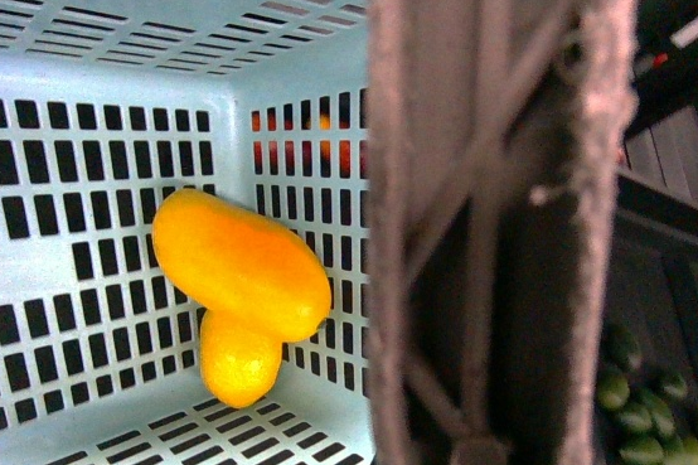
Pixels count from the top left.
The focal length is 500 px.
Question: To push the lemon aside, should the gripper travel along the left or right part of the frame?
Answer: left

Question: To find the mango in a copy of this photo flipped top-to-bottom, should you look on the right or left?
Answer: left

Question: If you slide a card upward over the picture from the bottom, which of the mango or the lemon disappears sooner?
Answer: the lemon

Question: Suppose you tipped the photo onto its side so its top edge faced right. Which of the lemon or the mango would sit nearer the left edge?
Answer: the lemon

Question: If you had to point to where the mango is, would you point left or right of centre?
Answer: left

Question: Which way should I slide the picture under the crop box to centre the lemon, right or left?
Answer: right

